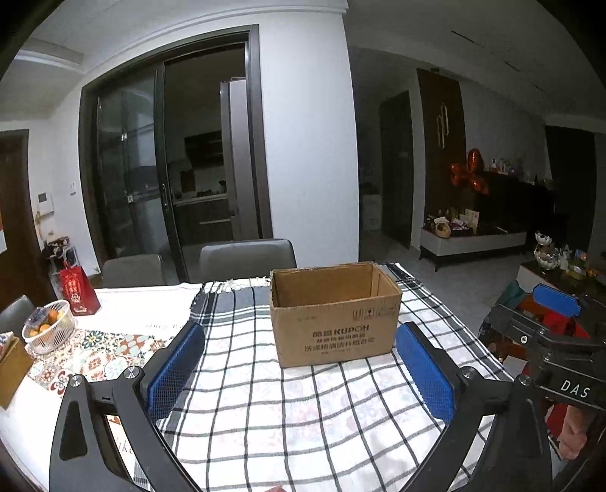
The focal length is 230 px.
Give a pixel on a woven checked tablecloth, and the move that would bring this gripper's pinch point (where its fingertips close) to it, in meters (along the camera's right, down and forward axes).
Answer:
[311, 409], offset (0.019, 0.223, 0.205)

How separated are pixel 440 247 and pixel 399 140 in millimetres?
1604

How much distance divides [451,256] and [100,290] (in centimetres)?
316.3

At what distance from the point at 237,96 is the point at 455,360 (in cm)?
184.6

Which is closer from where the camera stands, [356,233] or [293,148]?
[293,148]

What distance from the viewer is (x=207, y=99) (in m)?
2.732

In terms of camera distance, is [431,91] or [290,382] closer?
[290,382]

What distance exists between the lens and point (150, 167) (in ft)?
4.474

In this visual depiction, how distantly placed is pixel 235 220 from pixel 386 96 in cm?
285.6

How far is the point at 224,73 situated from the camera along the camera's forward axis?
226.4 centimetres

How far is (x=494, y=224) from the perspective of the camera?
2.360m

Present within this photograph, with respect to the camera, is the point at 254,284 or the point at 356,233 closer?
the point at 254,284

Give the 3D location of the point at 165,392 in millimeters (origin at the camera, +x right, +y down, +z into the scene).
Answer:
(-52, 52, 68)

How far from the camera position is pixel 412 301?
0.605m

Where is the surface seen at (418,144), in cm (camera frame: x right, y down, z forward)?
(138.3, -131.7, 223.5)

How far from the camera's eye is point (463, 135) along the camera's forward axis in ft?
6.636

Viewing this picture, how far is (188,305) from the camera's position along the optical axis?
65.7cm

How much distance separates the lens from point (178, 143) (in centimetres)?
302.8
